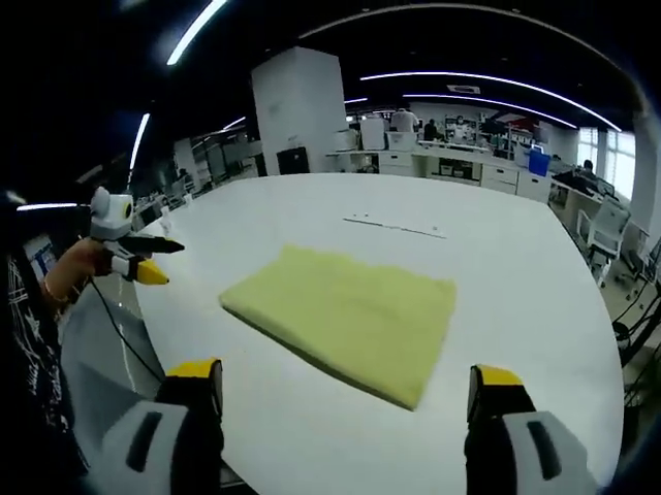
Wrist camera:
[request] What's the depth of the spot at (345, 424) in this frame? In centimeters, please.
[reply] 18.2 cm.
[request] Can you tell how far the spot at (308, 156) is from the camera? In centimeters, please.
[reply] 266.3 cm.
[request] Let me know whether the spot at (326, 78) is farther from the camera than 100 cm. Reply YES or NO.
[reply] YES.
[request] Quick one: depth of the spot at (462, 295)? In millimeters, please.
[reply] 315 mm.
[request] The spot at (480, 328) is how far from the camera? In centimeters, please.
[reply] 25.5 cm.
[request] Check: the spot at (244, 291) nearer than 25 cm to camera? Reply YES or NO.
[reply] NO.
